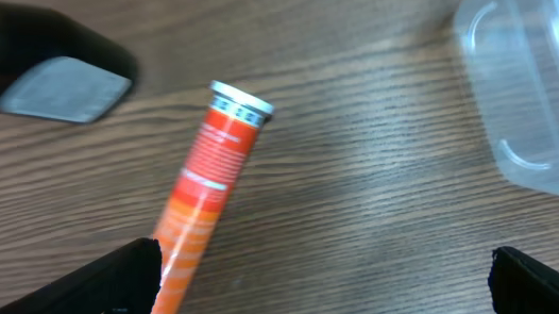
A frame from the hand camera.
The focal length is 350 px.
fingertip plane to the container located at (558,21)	3.9cm
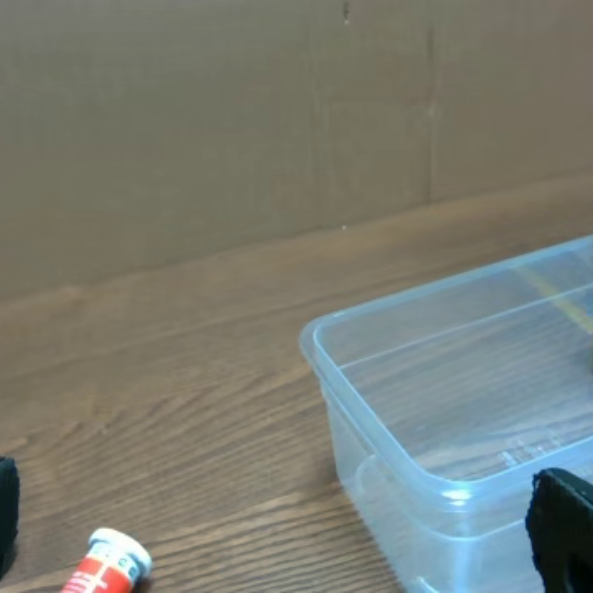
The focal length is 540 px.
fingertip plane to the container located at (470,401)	21.3cm
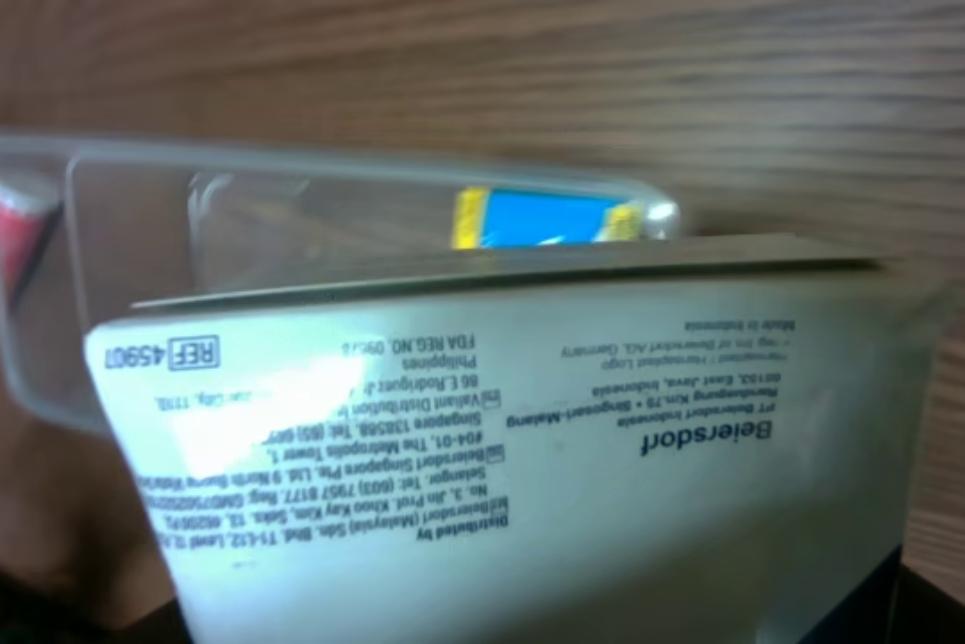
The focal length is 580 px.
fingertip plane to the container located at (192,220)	27.9cm
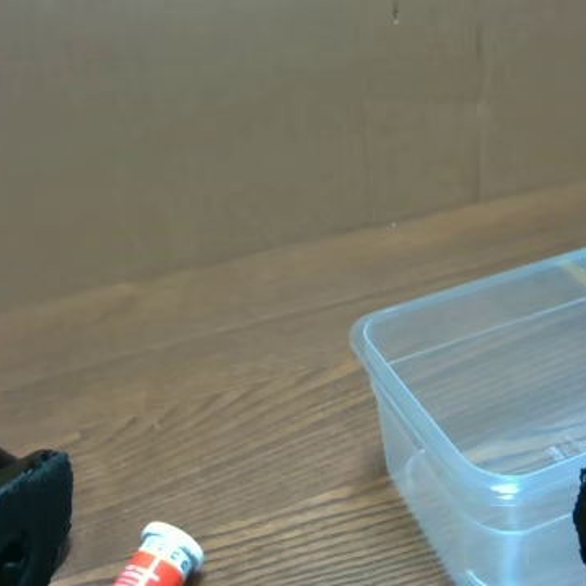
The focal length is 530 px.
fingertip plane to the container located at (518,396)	21.4cm
